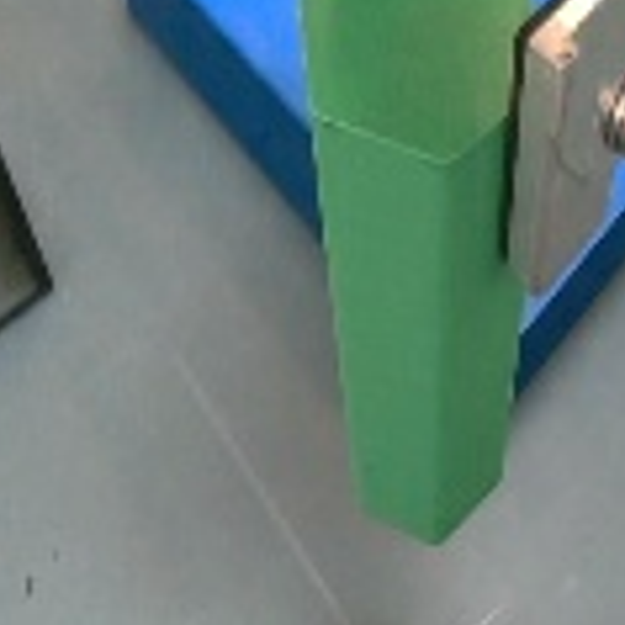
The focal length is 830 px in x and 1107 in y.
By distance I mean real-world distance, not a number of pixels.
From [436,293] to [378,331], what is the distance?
18 millimetres

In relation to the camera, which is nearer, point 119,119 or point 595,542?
point 595,542

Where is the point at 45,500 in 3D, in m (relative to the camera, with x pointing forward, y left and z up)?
(0.308, 0.094, -0.050)

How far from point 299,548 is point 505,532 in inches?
2.94

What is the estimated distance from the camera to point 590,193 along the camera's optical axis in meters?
0.12

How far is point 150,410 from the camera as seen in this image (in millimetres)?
320

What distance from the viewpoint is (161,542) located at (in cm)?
30.0

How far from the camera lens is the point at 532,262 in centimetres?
12.3

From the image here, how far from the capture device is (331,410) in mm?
317

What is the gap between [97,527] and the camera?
0.30 meters

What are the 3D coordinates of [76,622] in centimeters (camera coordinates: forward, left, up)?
(29.0, 7.8, -7.8)

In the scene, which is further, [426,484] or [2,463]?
[2,463]

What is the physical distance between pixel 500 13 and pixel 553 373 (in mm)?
217

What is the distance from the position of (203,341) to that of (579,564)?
15.6 cm

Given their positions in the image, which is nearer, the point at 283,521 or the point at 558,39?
the point at 558,39

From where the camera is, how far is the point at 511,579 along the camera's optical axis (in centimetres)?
28.8

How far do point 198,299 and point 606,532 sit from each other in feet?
0.56

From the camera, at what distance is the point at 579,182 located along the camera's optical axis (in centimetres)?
11.4

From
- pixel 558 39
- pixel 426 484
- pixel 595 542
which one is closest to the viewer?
pixel 558 39

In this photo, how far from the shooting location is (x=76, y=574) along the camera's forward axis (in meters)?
0.30

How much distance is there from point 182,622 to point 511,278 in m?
0.19

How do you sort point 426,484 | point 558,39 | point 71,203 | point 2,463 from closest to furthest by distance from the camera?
1. point 558,39
2. point 426,484
3. point 2,463
4. point 71,203

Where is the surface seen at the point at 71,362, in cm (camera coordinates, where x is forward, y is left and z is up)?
(33.0, 9.1, -1.4)
